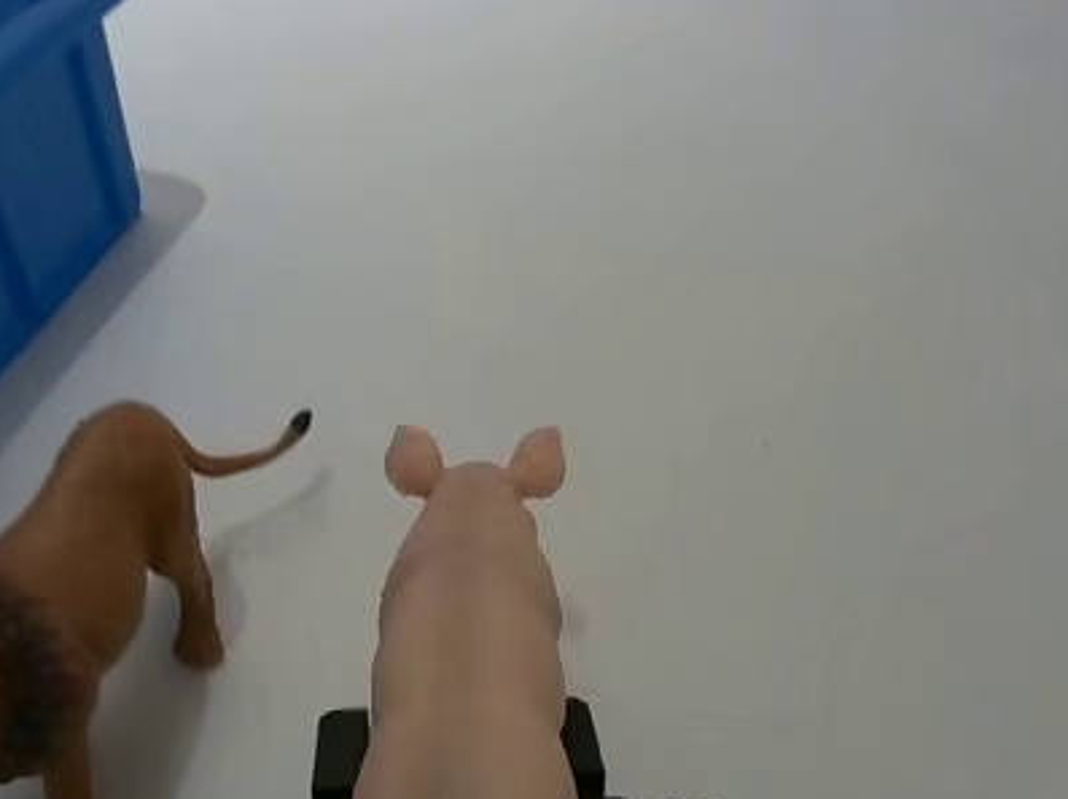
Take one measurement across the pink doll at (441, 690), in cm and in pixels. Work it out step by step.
Actual span: about 2.7 cm
Endpoints: (372, 690), (566, 690)
Span in the image = 566 - 372 = 194 px
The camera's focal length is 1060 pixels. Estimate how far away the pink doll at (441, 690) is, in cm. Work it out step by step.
Depth = focal length * actual span / span in the image = 1060 * 2.7 / 194 = 14.8 cm
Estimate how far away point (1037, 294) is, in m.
0.279
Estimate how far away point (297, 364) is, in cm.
26.8
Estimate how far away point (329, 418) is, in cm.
25.5
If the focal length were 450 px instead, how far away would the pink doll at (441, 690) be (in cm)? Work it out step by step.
Depth = focal length * actual span / span in the image = 450 * 2.7 / 194 = 6.3 cm
